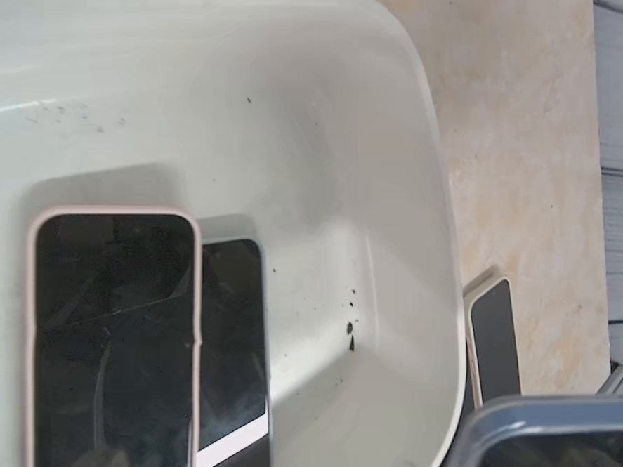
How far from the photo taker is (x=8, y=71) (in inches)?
8.08

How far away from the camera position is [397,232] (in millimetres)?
317

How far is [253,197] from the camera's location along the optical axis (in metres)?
0.29

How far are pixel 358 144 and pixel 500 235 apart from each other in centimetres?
23.5

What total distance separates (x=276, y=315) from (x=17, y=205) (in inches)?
6.19

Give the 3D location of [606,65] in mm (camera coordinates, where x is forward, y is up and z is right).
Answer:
(606, 213, 398)

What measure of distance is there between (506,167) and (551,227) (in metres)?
0.12

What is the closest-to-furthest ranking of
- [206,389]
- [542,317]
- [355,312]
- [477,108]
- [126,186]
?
[126,186] < [206,389] < [355,312] < [477,108] < [542,317]

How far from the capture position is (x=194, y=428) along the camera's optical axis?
0.890 feet

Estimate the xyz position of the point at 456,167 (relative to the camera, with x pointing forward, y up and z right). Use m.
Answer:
(0.421, 0.057, 0.133)

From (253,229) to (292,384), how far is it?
10.5cm

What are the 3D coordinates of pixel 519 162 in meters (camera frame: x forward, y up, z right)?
(0.490, 0.071, 0.223)

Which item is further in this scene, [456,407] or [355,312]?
[355,312]

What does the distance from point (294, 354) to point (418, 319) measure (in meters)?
0.09

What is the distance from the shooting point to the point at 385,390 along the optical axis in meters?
0.34

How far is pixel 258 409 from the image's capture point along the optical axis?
0.30 metres

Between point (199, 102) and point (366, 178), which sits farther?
point (366, 178)

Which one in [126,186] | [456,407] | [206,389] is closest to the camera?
[126,186]

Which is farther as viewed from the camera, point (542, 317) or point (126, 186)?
point (542, 317)

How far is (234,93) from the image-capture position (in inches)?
10.74

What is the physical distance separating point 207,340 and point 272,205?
0.08 meters

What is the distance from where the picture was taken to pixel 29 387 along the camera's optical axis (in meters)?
0.22

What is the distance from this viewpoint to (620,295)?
698 mm
